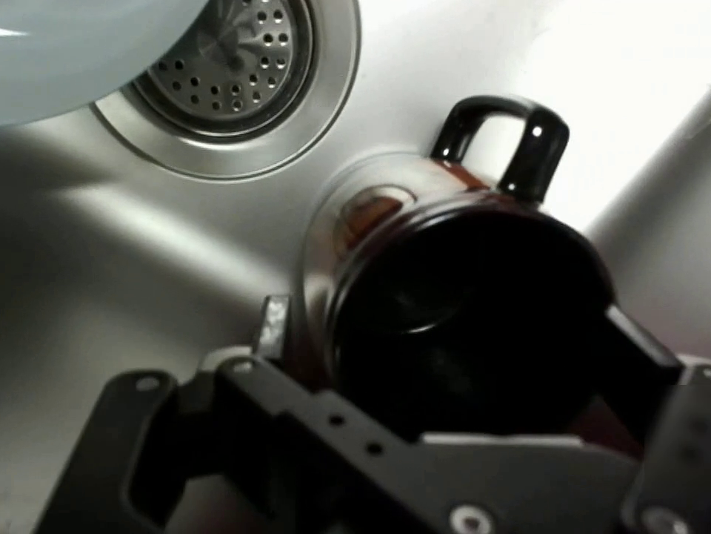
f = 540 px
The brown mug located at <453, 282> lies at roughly 24.7 cm from the camera.
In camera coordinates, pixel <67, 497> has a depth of 7.8 cm.
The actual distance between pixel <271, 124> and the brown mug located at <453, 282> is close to 10.7 cm.
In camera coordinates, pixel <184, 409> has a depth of 10.8 cm.
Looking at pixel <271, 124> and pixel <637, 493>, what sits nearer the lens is pixel <637, 493>.
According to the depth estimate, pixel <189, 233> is 24.7 cm from the camera.
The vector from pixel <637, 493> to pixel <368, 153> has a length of 19.1 cm.
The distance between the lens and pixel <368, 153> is 24.7 cm.
